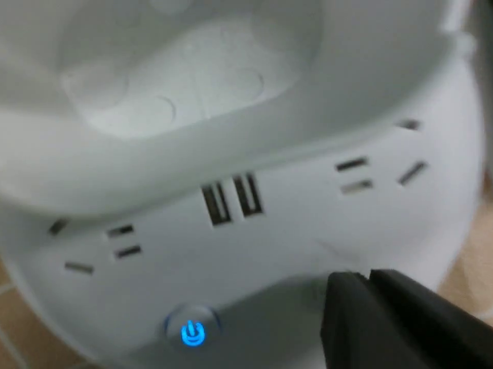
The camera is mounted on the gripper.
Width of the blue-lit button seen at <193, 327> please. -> I'd say 1.6 cm.
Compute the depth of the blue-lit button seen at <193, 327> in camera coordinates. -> About 13.4 cm from the camera.
